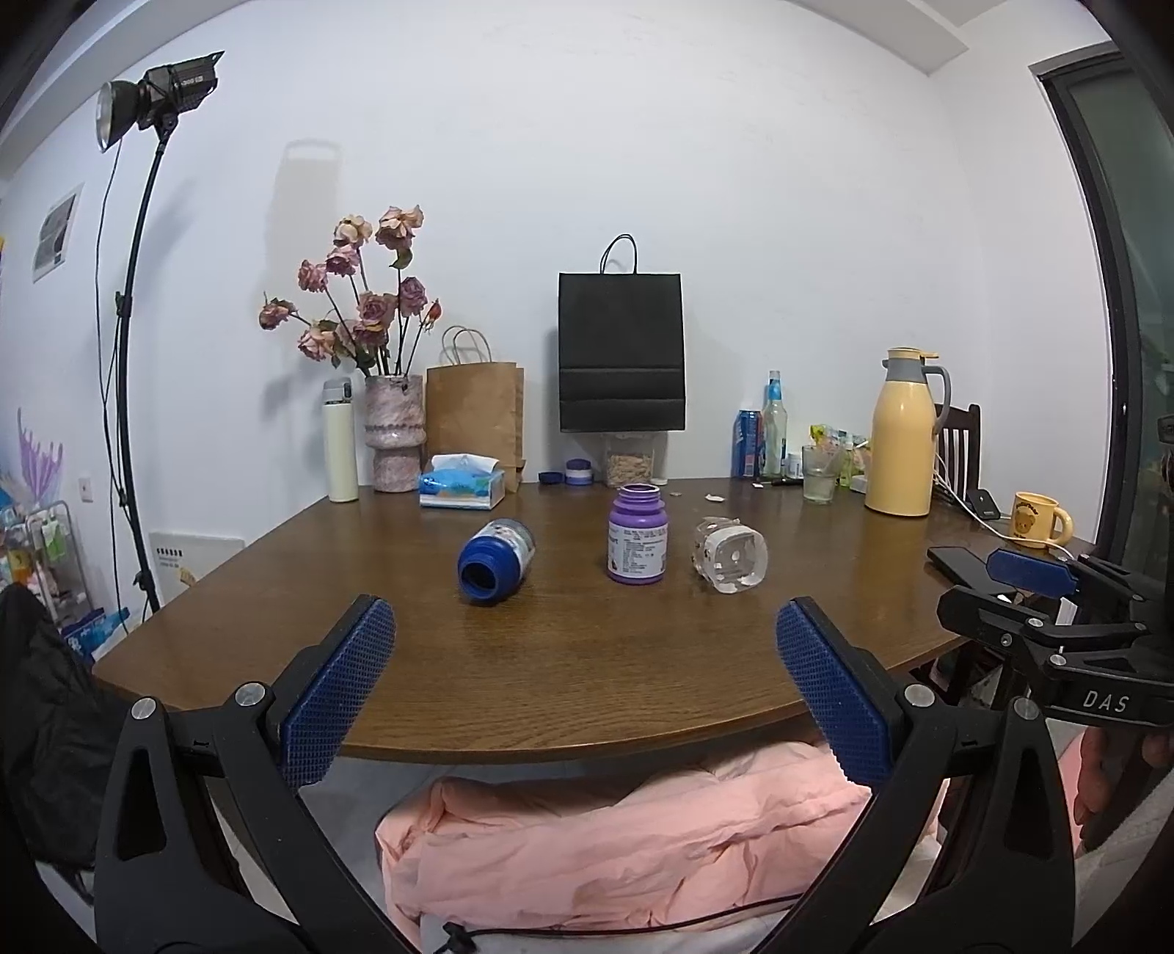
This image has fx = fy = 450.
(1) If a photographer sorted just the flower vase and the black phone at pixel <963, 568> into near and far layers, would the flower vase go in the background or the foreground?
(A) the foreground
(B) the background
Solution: (B)
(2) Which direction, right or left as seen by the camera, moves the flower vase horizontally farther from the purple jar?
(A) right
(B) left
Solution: (B)
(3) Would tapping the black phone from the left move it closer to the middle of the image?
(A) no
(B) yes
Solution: (A)
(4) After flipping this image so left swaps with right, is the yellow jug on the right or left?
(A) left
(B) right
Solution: (A)
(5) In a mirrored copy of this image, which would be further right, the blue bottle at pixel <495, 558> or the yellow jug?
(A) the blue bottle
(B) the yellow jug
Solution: (A)
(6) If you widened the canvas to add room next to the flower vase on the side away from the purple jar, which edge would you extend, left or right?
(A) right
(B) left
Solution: (B)
